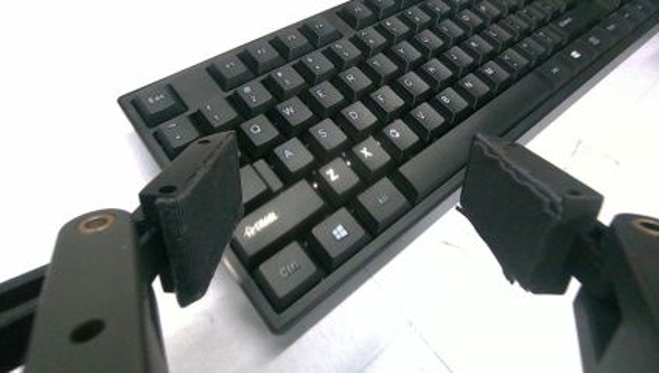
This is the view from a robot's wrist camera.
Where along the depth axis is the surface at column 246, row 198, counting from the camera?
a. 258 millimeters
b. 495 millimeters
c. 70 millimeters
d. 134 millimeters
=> d
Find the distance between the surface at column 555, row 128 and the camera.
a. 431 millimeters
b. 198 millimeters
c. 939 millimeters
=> b
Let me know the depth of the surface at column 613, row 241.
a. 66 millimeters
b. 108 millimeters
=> a
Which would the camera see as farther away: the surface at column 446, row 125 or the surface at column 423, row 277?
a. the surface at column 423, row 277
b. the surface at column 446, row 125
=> b
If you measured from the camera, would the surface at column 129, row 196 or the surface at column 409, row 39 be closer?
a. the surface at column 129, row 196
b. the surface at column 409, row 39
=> a
